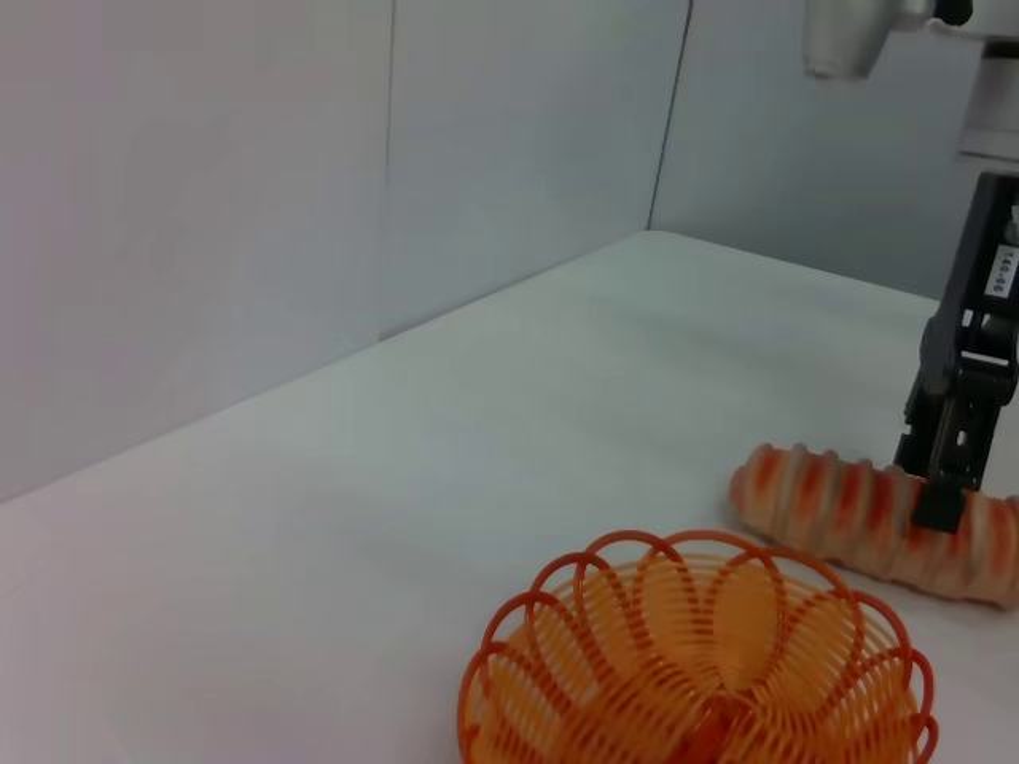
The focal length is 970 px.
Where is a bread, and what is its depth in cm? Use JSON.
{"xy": [836, 510], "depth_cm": 42.3}
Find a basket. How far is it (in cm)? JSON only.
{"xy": [688, 653], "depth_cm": 34.9}
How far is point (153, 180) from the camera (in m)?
0.424
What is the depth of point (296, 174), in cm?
49.4
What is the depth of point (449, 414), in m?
0.530
